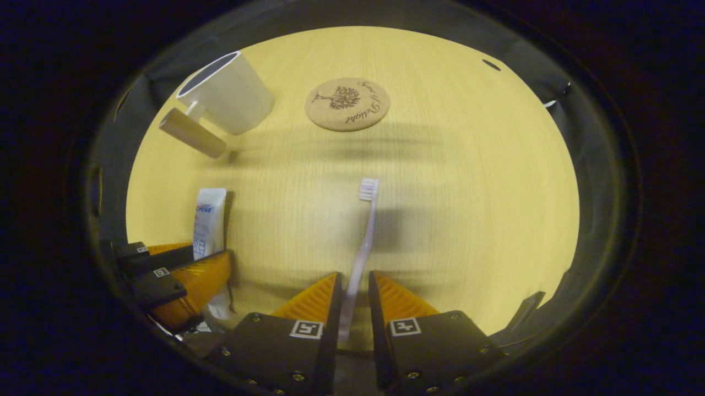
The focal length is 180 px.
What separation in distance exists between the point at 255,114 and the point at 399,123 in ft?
0.479

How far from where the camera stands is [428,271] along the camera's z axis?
13.2cm

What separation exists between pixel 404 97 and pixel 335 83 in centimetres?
8.0

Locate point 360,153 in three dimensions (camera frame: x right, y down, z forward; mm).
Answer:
(6, -50, 150)

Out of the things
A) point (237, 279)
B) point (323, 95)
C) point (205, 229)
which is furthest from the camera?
point (323, 95)

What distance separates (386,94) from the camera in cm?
15.8

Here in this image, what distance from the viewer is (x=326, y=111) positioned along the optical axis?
0.502 feet

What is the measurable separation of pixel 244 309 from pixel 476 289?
0.802 ft

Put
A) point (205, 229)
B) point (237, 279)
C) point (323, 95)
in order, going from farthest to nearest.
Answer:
point (323, 95)
point (237, 279)
point (205, 229)

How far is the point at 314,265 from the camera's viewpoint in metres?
0.136

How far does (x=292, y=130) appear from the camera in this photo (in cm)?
15.6

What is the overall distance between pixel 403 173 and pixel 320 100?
121 mm

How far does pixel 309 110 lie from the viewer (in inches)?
6.04

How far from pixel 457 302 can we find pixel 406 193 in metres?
0.135

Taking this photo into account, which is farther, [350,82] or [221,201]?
[350,82]

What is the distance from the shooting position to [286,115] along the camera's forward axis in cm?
15.9

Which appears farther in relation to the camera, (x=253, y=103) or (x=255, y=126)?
(x=255, y=126)

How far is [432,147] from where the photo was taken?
0.150 m

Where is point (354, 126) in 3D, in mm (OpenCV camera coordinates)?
(1, -81, 152)

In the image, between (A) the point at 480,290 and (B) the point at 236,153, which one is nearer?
(A) the point at 480,290

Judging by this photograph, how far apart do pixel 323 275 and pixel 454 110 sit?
0.791ft

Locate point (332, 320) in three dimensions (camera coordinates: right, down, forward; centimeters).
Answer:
(-1.1, 7.1, 7.5)

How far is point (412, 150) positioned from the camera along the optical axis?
15.0cm
